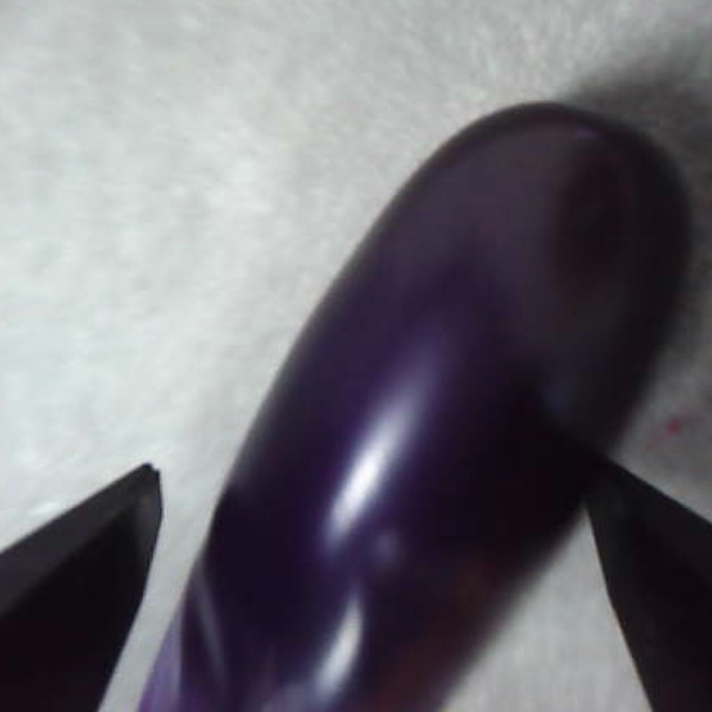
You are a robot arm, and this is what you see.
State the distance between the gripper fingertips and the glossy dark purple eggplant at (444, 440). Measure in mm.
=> 30 millimetres
